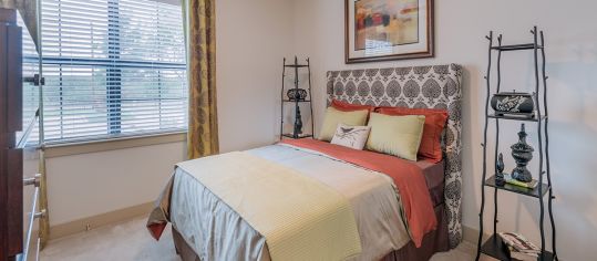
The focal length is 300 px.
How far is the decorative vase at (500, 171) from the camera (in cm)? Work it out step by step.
Endpoints: (500, 152), (499, 186)
Physical span ≈ 21.4 cm
Span in the image = √((500 − 499)² + (186 − 152)²) = 34 px
Depth = focal length × physical span ÷ span in the image = 300 × 21.4 ÷ 34 = 188.8 cm
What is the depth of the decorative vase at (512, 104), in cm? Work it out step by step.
Endpoints: (490, 103), (534, 102)
Physical span ≈ 26.5 cm
Span in the image = √((534 − 490)² + (103 − 102)²) = 44 px
Depth = focal length × physical span ÷ span in the image = 300 × 26.5 ÷ 44 = 180.7 cm
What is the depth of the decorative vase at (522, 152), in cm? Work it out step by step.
Endpoints: (522, 123), (522, 182)
Physical span ≈ 36.0 cm
Span in the image = 182 − 123 = 59 px
Depth = focal length × physical span ÷ span in the image = 300 × 36.0 ÷ 59 = 183.1 cm
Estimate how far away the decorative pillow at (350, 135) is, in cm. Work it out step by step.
Endpoints: (335, 131), (367, 139)
Physical span ≈ 28.5 cm
Span in the image = √((367 − 335)² + (139 − 131)²) = 33 px
Depth = focal length × physical span ÷ span in the image = 300 × 28.5 ÷ 33 = 259.1 cm
